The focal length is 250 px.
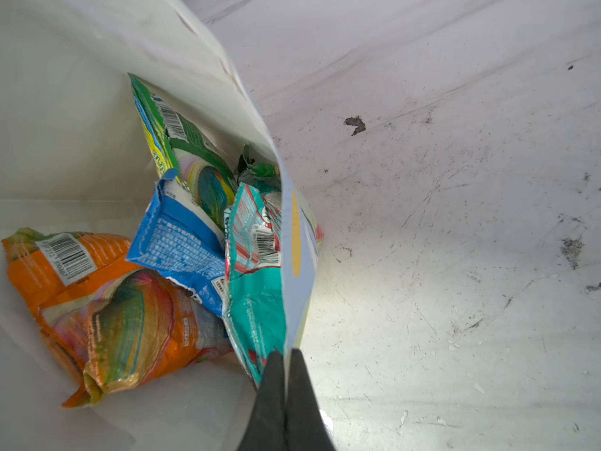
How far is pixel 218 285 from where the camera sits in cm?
16.6

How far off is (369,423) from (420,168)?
274 mm

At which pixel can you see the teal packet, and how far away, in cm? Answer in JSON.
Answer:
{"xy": [258, 304], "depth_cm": 16.3}

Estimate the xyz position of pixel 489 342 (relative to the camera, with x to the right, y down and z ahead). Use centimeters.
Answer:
(18.2, 10.6, 26.3)

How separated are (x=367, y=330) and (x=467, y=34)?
370 mm

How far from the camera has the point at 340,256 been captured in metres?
0.32

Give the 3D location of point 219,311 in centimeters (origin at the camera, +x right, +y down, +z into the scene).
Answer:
(-5.7, 5.6, 17.5)

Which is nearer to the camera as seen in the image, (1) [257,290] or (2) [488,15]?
(1) [257,290]

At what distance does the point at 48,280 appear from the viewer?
136 mm

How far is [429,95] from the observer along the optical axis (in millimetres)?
333

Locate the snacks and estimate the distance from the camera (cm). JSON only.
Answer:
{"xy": [163, 268], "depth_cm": 14.1}

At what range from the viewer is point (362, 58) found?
1.231 feet

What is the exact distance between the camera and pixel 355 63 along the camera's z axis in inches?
14.85

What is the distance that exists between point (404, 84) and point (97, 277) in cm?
39.1

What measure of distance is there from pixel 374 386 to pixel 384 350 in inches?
1.47

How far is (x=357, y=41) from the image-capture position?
38.4cm

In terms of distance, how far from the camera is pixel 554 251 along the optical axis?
264 millimetres

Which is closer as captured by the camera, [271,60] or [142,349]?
[142,349]

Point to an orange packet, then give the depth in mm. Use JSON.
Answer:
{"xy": [113, 312], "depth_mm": 136}

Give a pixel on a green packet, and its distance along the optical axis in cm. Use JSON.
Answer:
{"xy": [176, 129], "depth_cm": 18.2}

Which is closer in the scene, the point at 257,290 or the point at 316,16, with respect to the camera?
the point at 257,290

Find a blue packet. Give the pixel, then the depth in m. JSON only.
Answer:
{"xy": [180, 242], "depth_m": 0.141}
